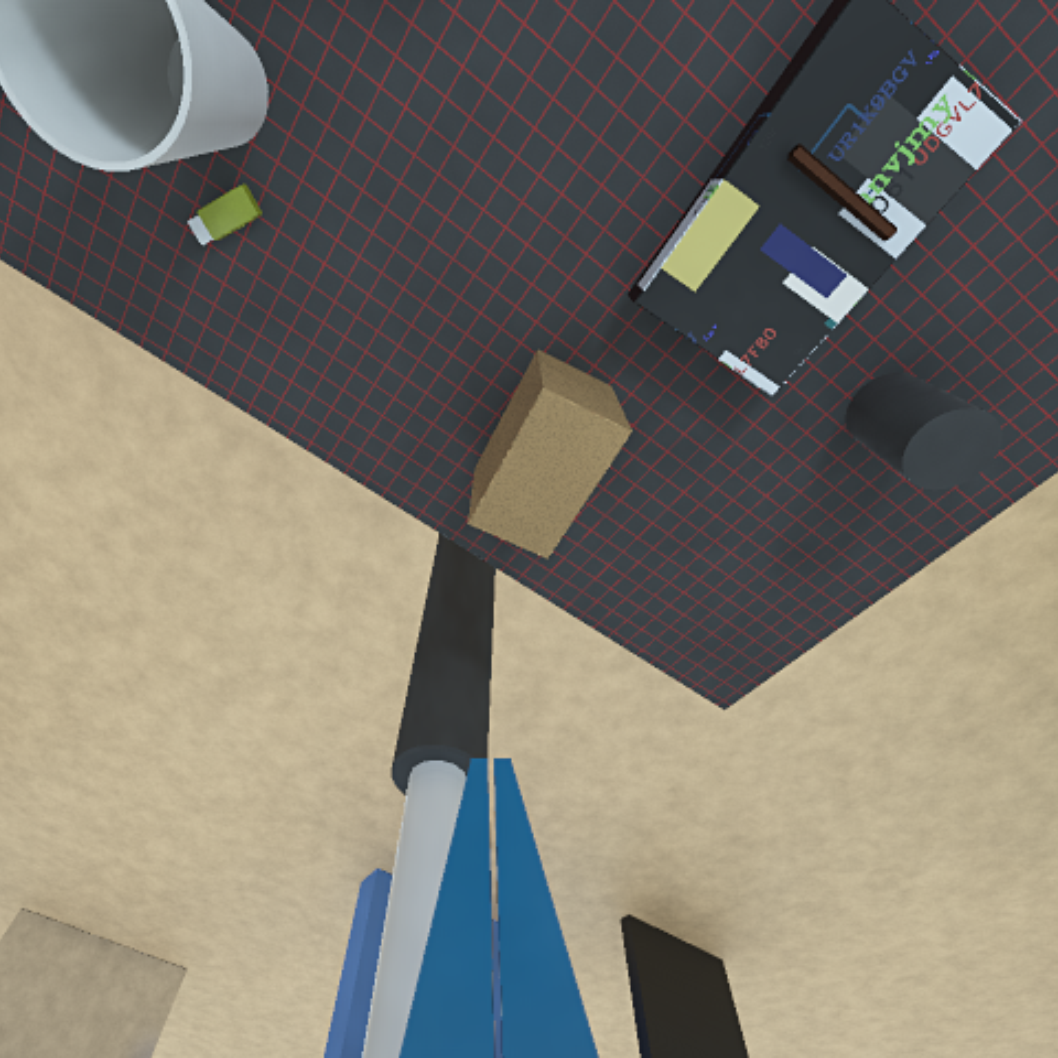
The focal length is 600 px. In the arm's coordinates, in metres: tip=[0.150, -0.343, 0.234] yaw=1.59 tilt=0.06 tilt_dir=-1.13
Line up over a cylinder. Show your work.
Cylinder: at (922, 430)
Spot straight below the gripper: (506, 355)
Error right in the image ≈ 0.218 m
Error up in the image ≈ -0.027 m
Image right, in the arm's axes = (cos(yaw), sin(yaw)) = (cos(1.59), sin(1.59)) = (-0.019, 1.000)
Image up, in the arm's axes = (-sin(yaw), cos(yaw)) = (-1.000, -0.019)
Move = error right × image right + error up × image up = 0.218 × (-0.019, 1.000) + (-0.027) × (-1.000, -0.019) = (0.023, 0.219) m
Target = tip + move = (0.150, -0.343) + (0.023, 0.219) = (0.173, -0.124) m
Length of the move = √(0.023² + 0.219²) = 0.220 m
Lined up before the move (within 0.02 m)? 0.220 ≥ 0.02, so no
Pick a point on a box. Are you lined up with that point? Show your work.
Box: at (547, 455)
Spot straight below the gripper: (506, 355)
Error right in the image ≈ 0.022 m
Error up in the image ≈ -0.032 m
Image right, in the arm's axes = (cos(yaw), sin(yaw)) = (cos(1.59), sin(1.59)) = (-0.019, 1.000)
Image up, in the arm's axes = (-sin(yaw), cos(yaw)) = (-1.000, -0.019)
Move = error right × image right + error up × image up = 0.022 × (-0.019, 1.000) + (-0.032) × (-1.000, -0.019) = (0.032, 0.023) m
Target = tip + move = (0.150, -0.343) + (0.032, 0.023) = (0.182, -0.320) m
Length of the move = √(0.032² + 0.023²) = 0.039 m
Lined up (within 0.02 m)? 0.039 ≥ 0.02, so no
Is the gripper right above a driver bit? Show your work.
Driver bit: at (840, 192)
Spot straight below the gripper: (506, 355)
Error right in the image ≈ 0.162 m
Error up in the image ≈ 0.083 m
Image right, in the arm's axes = (cos(yaw), sin(yaw)) = (cos(1.59), sin(1.59)) = (-0.019, 1.000)
Image up, in the arm's axes = (-sin(yaw), cos(yaw)) = (-1.000, -0.019)
Move = error right × image right + error up × image up = 0.162 × (-0.019, 1.000) + 0.083 × (-1.000, -0.019) = (-0.086, 0.160) m
Target = tip + move = (0.150, -0.343) + (-0.086, 0.160) = (0.064, -0.183) m
Length of the move = √((-0.086)² + 0.160²) = 0.182 m
Lined up (within 0.02 m)? 0.182 ≥ 0.02, so no
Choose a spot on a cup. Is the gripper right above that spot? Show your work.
Cup: at (126, 78)
Spot straight below the gripper: (506, 355)
Error right in the image ≈ -0.177 m
Error up in the image ≈ 0.144 m
Image right, in the arm's axes = (cos(yaw), sin(yaw)) = (cos(1.59), sin(1.59)) = (-0.019, 1.000)
Image up, in the arm's axes = (-sin(yaw), cos(yaw)) = (-1.000, -0.019)
Move = error right × image right + error up × image up = -0.177 × (-0.019, 1.000) + 0.144 × (-1.000, -0.019) = (-0.141, -0.180) m
Target = tip + move = (0.150, -0.343) + (-0.141, -0.180) = (0.009, -0.523) m
Length of the move = √((-0.141)² + (-0.180)²) = 0.229 m
Lined up (within 0.02 m)? 0.229 ≥ 0.02, so no
